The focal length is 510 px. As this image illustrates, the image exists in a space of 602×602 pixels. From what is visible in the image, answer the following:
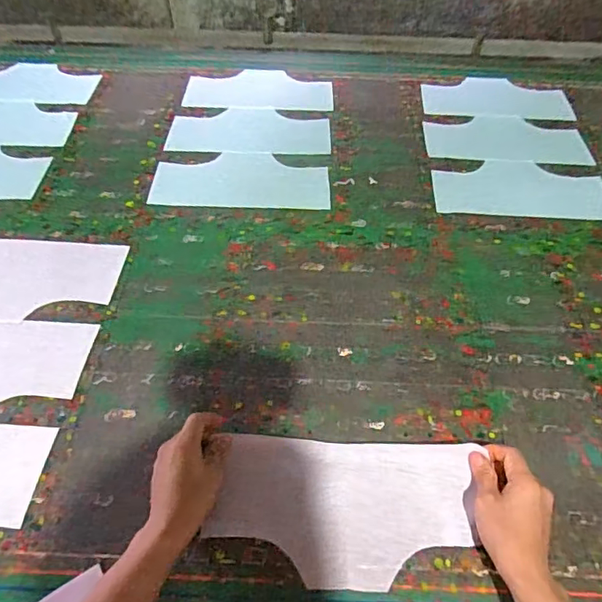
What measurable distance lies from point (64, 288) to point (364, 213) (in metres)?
0.48

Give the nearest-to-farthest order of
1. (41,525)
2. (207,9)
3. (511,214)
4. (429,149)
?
1. (41,525)
2. (511,214)
3. (429,149)
4. (207,9)

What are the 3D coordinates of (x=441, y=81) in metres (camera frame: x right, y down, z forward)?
(0.313, -0.489, 1.128)

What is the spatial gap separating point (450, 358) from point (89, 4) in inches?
67.54

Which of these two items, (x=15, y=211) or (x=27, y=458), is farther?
(x=15, y=211)

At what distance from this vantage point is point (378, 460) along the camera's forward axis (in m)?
0.57

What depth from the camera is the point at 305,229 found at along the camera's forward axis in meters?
0.82

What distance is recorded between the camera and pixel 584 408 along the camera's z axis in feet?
2.07

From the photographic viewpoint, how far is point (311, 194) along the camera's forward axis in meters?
0.88

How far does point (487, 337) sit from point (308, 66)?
780 millimetres

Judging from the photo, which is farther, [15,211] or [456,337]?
[15,211]

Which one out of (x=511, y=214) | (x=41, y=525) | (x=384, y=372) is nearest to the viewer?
(x=41, y=525)

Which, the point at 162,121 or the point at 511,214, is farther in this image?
the point at 162,121

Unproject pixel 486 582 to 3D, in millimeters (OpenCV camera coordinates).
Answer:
(187, 284, 509)

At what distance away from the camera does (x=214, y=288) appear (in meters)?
0.74

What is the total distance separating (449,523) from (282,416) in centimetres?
21.9

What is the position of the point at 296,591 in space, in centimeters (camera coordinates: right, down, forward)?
(-0.4, 29.1, 50.7)

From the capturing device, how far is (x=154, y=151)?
0.95 m

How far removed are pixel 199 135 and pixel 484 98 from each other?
605 millimetres

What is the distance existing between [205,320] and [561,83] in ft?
3.13

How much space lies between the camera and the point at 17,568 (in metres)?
0.51

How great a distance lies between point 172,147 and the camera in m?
0.96

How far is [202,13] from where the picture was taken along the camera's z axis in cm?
167.7
